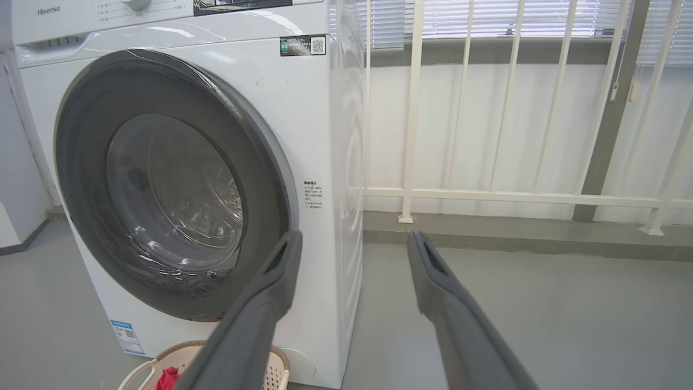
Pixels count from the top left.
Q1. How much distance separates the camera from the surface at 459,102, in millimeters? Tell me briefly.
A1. The surface at 459,102 sits 1148 millimeters from the camera.

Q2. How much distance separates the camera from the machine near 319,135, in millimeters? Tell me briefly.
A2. The machine near 319,135 sits 404 millimeters from the camera.

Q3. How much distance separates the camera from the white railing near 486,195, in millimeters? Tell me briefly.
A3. The white railing near 486,195 sits 1190 millimeters from the camera.

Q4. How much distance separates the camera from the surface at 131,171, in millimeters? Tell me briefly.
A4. The surface at 131,171 sits 529 millimeters from the camera.

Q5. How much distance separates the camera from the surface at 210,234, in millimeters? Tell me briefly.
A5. The surface at 210,234 sits 552 millimeters from the camera.

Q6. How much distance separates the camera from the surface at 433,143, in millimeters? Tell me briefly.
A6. The surface at 433,143 sits 1234 millimeters from the camera.

